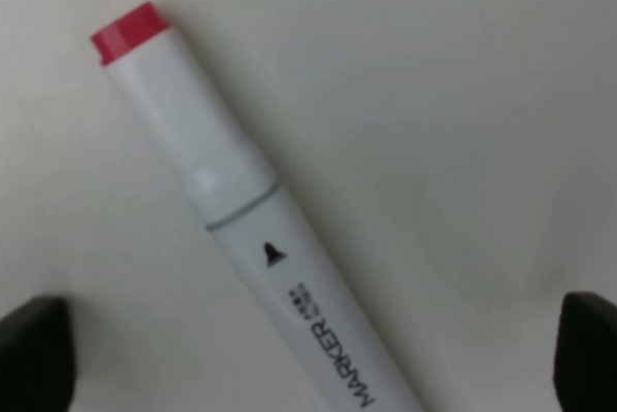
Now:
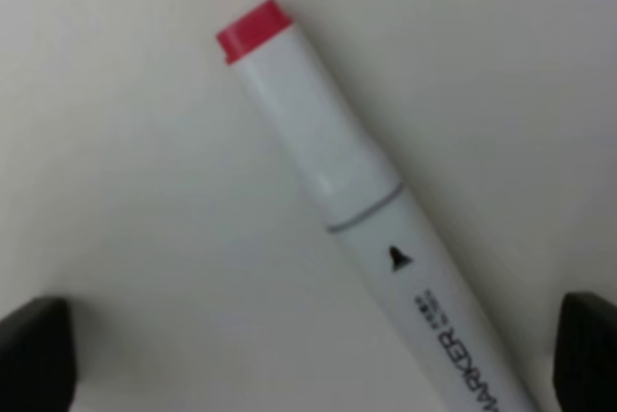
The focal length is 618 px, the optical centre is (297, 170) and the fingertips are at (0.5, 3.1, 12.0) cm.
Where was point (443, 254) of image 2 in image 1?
[317, 250]
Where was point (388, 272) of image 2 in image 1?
[263, 267]
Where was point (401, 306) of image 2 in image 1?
[276, 299]
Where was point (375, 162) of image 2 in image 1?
[250, 160]
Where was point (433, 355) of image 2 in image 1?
[306, 346]
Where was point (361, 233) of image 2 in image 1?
[237, 230]
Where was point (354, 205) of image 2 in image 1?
[230, 203]
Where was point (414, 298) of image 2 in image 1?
[288, 291]
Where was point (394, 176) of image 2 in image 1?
[270, 174]
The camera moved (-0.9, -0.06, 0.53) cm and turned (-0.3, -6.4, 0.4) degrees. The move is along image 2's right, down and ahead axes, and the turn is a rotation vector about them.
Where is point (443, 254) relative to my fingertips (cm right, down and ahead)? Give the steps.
Same point in image 1: (317, 250)
Lens distortion: small
Without the rotation = (317, 250) rotated by (0.3, 6.4, -0.4) degrees = (387, 247)
Disparity in x = 387 - 443 = -56 px
Pixels from centre = 387 - 297 = 90 px
Depth = (focal length × move right - pixels from centre × move ahead) / disparity = (618 × (-0.9) - 90 × 0.53) / (-56) = (-556.2 - 47.7) / (-56) = -603.9 / (-56) = 10.8 cm
Right of the camera = (x - centre x) × depth / focal length = (443 - 297) × 10.8 / 618 = 2.6 cm
Down from the camera = (y - centre y) × depth / focal length = (254 - 170) × 10.8 / 618 = 1.5 cm
From the fingertips = (right, down, depth) - fingertips = (2.6, 1.5, 10.8) - (0.5, 3.1, 12.0) = (2.1, -1.6, -1.2) cm
Is that point where the fingertips would close? no
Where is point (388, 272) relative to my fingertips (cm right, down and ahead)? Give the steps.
Same point in image 1: (263, 267)
Lens distortion: small
Without the rotation = (263, 267) rotated by (0.3, 6.4, -0.4) degrees = (333, 264)
Disparity in x = 333 - 388 = -55 px
Pixels from centre = 333 - 297 = 36 px
Depth = (focal length × move right - pixels from centre × move ahead) / disparity = (618 × (-0.9) - 36 × 0.53) / (-55) = (-556.2 - 19.08) / (-55) = -575.28 / (-55) = 10.5 cm
Right of the camera = (x - centre x) × depth / focal length = (388 - 297) × 10.5 / 618 = 1.5 cm
Down from the camera = (y - centre y) × depth / focal length = (272 - 170) × 10.5 / 618 = 1.7 cm
From the fingertips = (right, down, depth) - fingertips = (1.5, 1.7, 10.5) - (0.5, 3.1, 12.0) = (1.0, -1.4, -1.5) cm
Is that point where the fingertips would close? no
